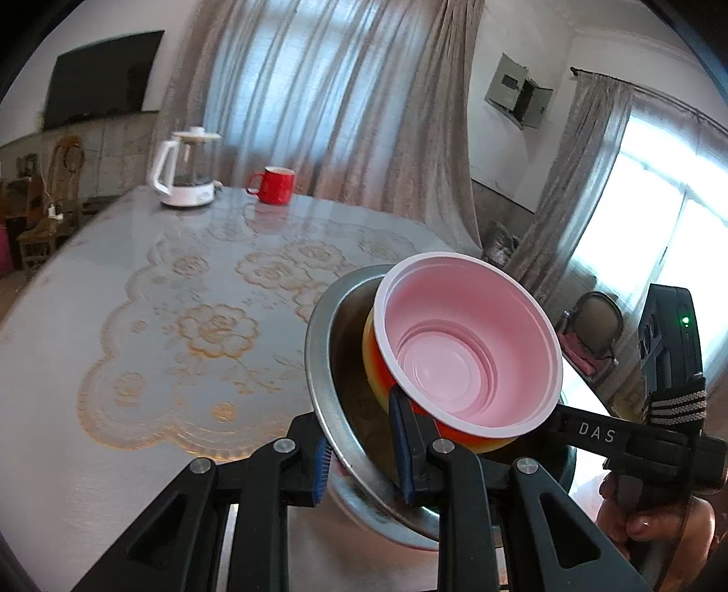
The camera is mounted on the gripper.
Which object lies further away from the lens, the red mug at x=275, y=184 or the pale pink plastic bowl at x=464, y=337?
The red mug
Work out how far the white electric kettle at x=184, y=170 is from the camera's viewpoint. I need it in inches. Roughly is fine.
About 18 inches
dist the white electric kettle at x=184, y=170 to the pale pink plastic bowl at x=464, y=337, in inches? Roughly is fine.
About 24 inches
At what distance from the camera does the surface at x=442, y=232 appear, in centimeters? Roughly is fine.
About 189 centimeters
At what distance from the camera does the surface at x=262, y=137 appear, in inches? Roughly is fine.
About 55 inches
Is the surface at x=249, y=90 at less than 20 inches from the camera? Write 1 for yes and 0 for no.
0
